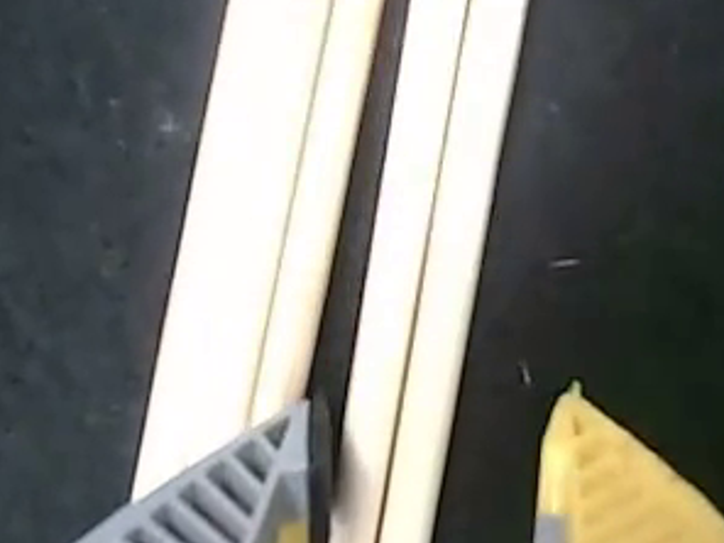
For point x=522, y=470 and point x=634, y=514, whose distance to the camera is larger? Point x=522, y=470 is further.
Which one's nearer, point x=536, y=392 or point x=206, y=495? Point x=206, y=495 is nearer the lens.
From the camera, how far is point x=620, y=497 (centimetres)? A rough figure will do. It's 11 cm away.
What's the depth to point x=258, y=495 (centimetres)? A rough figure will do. Somewhere near 12 cm.
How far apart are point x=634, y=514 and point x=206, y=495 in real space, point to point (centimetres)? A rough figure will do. It comes to 4 cm.
